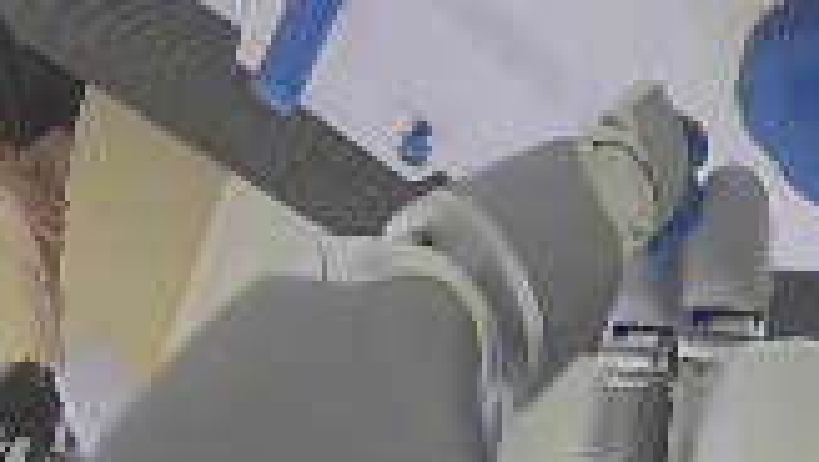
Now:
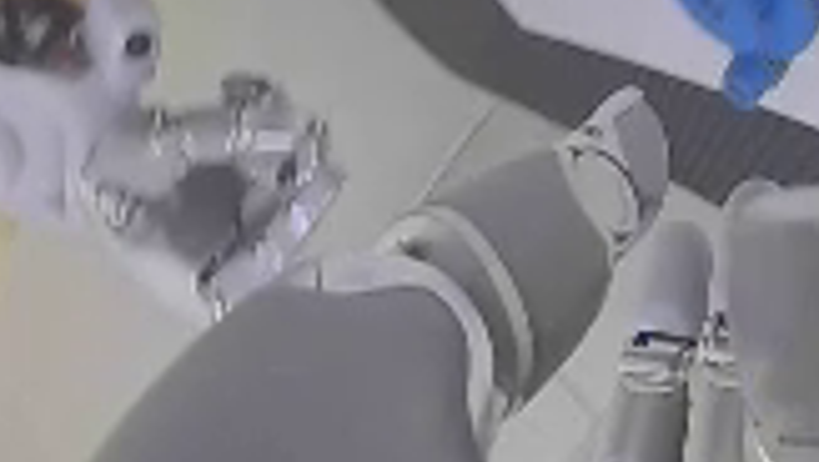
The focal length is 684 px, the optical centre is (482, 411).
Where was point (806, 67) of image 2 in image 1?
out of view
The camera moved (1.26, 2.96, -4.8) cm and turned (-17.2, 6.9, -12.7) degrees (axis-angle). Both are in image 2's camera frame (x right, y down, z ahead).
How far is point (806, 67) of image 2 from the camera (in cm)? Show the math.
Match in image 1: out of view, so can't triangulate
Estimated depth ~ 20.8 cm
